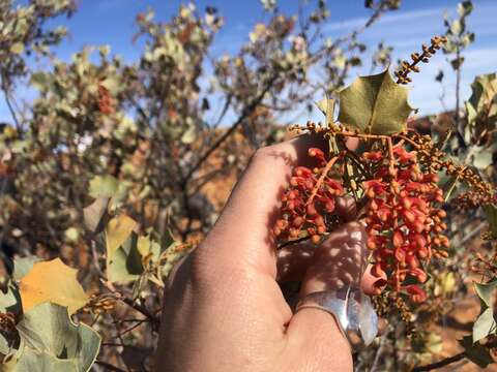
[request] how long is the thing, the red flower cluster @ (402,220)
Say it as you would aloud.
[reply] Four centimetres
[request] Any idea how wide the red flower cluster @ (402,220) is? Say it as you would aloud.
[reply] Two centimetres
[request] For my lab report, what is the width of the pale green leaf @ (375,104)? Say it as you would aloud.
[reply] Two centimetres
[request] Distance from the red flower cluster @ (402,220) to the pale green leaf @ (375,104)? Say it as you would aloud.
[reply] Four centimetres
